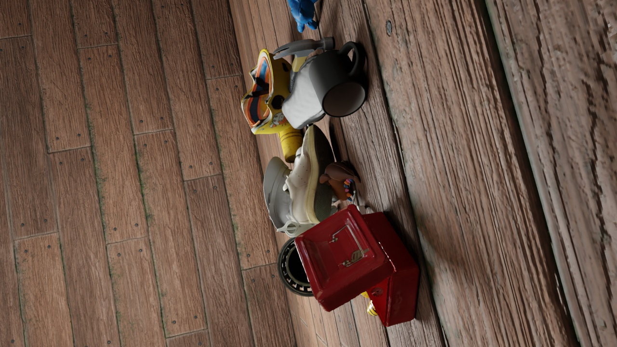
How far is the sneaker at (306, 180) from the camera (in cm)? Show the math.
Edges: (311, 124), (309, 223)
True size across the view ≈ 21.9 cm
Size in the image = sqrt((311 - 309)^2 + (223 - 124)^2) = 99 px
Focal length ≈ 440 px
Distance = focal length * true size / size in the image = 440 * 21.9 / 99 = 97.3 cm
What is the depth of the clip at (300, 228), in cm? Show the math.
Edges: (285, 234), (333, 205)
True size across the view ≈ 13.9 cm
Size in the image = sqrt((333 - 285)^2 + (234 - 205)^2) = 56 px
Distance = focal length * true size / size in the image = 440 * 13.9 / 56 = 109.2 cm
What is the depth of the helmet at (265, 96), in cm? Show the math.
Edges: (265, 48), (264, 134)
True size across the view ≈ 24.6 cm
Size in the image = sqrt((265 - 264)^2 + (134 - 48)^2) = 86 px
Distance = focal length * true size / size in the image = 440 * 24.6 / 86 = 125.9 cm
